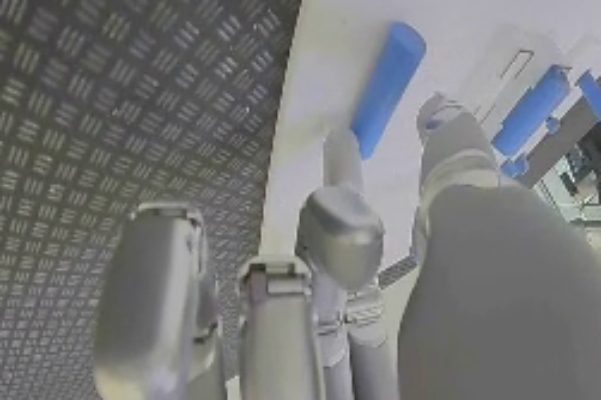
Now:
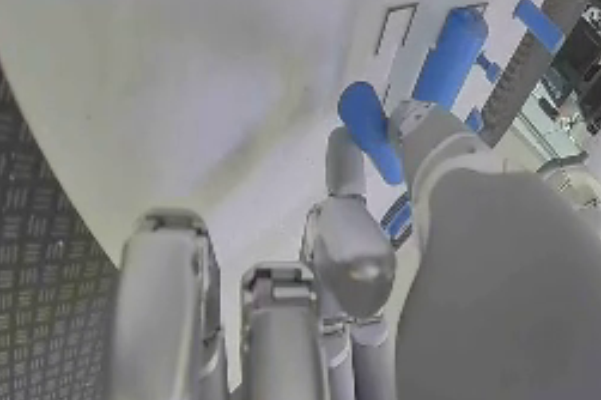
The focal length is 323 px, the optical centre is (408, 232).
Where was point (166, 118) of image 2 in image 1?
[372, 56]
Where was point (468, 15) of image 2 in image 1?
[558, 73]
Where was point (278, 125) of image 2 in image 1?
[420, 103]
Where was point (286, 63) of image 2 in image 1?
[447, 59]
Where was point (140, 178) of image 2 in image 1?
[331, 92]
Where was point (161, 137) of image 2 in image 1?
[361, 69]
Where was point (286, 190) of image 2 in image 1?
[395, 161]
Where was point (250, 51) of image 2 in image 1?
[435, 39]
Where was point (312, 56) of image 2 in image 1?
[461, 62]
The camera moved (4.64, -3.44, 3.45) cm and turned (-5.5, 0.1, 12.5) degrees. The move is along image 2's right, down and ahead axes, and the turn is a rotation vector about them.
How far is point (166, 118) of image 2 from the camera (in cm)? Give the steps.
Same point in image 1: (372, 56)
Lens distortion: too large to triangulate
Depth by eye ≈ 8.0 cm
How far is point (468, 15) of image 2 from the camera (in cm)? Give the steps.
Same point in image 1: (558, 73)
Lens distortion: too large to triangulate
Depth by eye ≈ 14.7 cm
